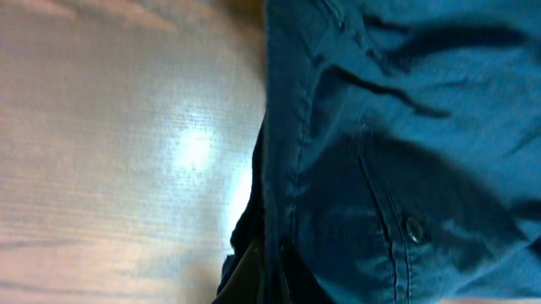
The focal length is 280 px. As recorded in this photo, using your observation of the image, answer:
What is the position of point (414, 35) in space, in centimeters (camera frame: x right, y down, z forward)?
(9.9, -8.2, 19.1)

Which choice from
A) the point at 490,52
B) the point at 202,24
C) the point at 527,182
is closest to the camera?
the point at 202,24

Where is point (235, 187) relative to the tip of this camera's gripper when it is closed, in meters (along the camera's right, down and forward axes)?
(-0.030, -0.004, 0.135)

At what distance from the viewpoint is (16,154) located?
0.197 m

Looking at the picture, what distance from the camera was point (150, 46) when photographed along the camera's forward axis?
0.175 meters

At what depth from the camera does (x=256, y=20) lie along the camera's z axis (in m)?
0.175

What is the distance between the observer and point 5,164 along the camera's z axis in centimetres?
19.9

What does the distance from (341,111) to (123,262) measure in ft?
0.776

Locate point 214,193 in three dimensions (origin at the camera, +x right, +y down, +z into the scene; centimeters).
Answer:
(-4.9, 3.5, 23.0)

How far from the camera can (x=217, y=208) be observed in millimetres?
237

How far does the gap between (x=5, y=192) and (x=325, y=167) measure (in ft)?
0.820

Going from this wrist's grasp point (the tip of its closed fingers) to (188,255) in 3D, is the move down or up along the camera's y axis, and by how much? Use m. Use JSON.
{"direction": "down", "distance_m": 0.063}

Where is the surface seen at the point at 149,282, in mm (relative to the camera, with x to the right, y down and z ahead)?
(-121, 128, 267)

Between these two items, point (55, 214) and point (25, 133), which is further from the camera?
point (55, 214)

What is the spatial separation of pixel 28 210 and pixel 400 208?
309 mm

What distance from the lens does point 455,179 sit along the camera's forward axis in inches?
9.71

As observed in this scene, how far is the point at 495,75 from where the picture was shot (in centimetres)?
20.7

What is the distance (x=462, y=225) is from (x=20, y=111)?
1.219 feet

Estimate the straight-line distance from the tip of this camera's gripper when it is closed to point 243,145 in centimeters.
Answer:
12.6

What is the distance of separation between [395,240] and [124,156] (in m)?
0.233

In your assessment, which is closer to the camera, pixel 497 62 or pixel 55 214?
pixel 497 62

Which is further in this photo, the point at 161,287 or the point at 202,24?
the point at 161,287

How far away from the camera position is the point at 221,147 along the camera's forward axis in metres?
0.212

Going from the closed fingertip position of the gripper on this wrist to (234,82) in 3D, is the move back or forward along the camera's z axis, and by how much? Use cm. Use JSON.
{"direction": "forward", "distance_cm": 9.6}

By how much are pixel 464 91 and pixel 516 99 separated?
0.047 metres

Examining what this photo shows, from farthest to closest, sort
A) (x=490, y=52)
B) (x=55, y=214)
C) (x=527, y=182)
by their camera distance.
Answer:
(x=527, y=182), (x=55, y=214), (x=490, y=52)

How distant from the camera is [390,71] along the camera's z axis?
0.200 m
